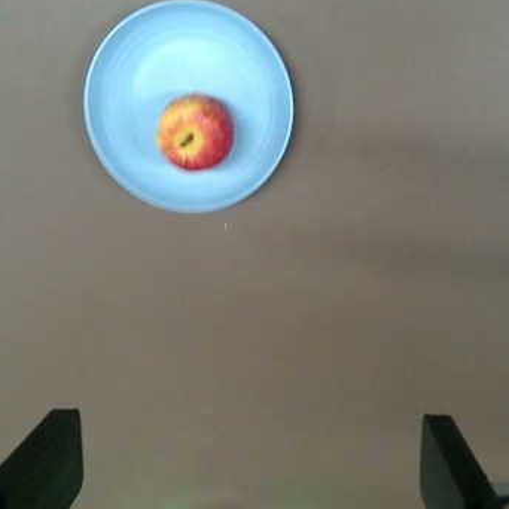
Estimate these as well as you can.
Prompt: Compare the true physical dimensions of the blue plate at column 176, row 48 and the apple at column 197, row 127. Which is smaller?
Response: apple

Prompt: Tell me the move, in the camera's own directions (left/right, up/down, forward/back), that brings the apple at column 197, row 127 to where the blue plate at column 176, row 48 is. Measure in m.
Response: left by 0.026, up by 0.082, forward by 0.035

